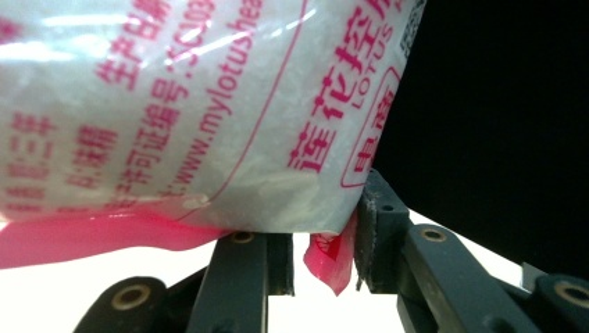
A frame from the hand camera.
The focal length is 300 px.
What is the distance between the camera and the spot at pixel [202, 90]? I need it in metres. 0.051 m.
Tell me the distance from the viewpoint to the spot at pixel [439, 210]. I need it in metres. 0.311 m.
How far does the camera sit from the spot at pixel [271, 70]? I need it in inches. 2.1 in.
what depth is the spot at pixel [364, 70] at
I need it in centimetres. 6.1 cm.
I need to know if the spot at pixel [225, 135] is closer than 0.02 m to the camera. No.
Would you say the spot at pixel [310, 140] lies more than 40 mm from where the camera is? Yes.
